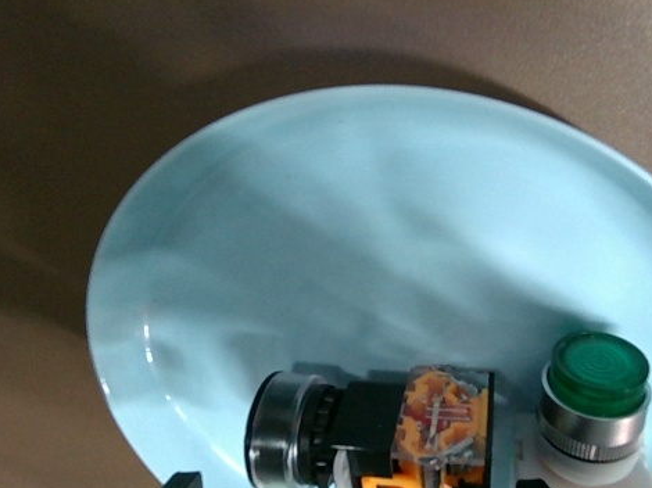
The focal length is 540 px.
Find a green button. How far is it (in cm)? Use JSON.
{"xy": [598, 372], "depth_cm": 13.0}
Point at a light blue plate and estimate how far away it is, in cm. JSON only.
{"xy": [355, 229], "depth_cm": 13.7}
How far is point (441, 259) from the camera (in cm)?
13.8
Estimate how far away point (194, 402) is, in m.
0.18
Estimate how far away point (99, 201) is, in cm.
14.9
